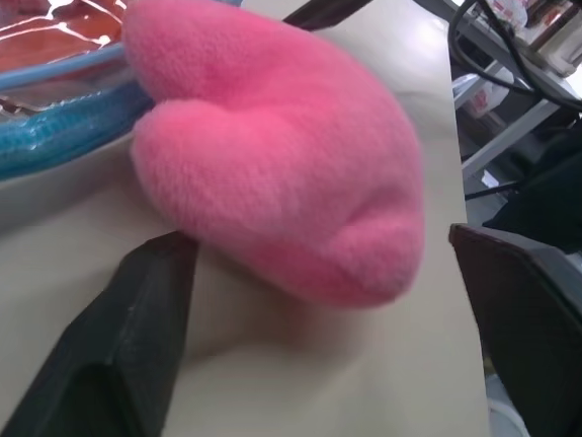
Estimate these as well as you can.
Depth-wise, of the spot at pixel column 204, row 194 and the spot at pixel column 300, row 411, the nearer is the spot at pixel column 204, row 194.
Of the spot at pixel column 413, row 264 and the spot at pixel column 77, row 0, the more remote from the camera is the spot at pixel column 77, row 0.
distance from the spot at pixel column 77, row 0 to the spot at pixel column 268, row 266 is roughly 140 mm
From the camera's viewpoint, the farther of the spot at pixel column 385, row 208 and the spot at pixel column 142, row 137 is the spot at pixel column 385, row 208.
Measured in 3D, the distance from the spot at pixel column 300, row 411 to the spot at pixel column 413, row 264 is 55 mm.
The distance between the lens and the spot at pixel column 268, row 266 is 94 mm.
